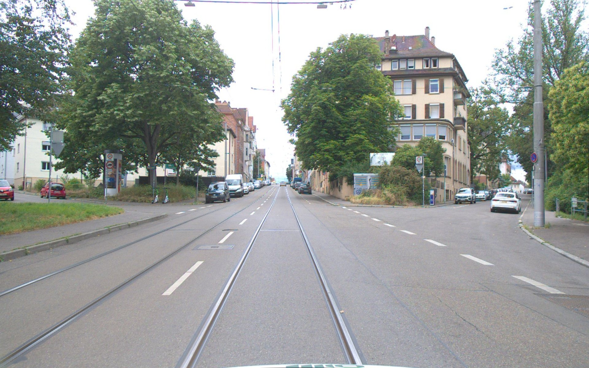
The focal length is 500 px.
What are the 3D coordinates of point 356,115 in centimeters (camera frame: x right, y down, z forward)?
(596, -646, 5128)

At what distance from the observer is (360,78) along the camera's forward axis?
52.5 metres

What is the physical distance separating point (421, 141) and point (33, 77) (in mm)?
43420

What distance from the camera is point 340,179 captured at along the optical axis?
170ft

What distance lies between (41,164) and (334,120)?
47.5 metres

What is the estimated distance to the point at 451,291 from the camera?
7702 mm

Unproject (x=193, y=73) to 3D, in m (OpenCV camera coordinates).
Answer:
(-8.35, -8.08, 39.13)

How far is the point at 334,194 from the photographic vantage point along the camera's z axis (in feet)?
188

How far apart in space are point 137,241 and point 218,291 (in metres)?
6.90

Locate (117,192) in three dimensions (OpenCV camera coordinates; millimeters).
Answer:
(-16076, 971, 43855)

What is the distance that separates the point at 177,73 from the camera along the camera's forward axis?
35457 mm

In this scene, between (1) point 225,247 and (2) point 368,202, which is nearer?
(1) point 225,247

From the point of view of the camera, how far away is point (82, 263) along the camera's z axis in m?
9.51

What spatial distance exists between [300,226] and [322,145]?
33.3 metres

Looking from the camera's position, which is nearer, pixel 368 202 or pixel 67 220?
pixel 67 220

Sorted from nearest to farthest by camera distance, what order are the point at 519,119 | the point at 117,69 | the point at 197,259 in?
1. the point at 197,259
2. the point at 117,69
3. the point at 519,119

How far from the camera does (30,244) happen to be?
452 inches

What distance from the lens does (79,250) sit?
11.4 meters

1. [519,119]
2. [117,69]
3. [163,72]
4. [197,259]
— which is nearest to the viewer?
[197,259]

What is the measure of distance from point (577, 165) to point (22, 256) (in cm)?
2534

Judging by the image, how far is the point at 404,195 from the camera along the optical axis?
1607 inches

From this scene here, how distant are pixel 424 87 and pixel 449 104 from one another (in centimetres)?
403

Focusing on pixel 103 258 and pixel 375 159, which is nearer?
pixel 103 258
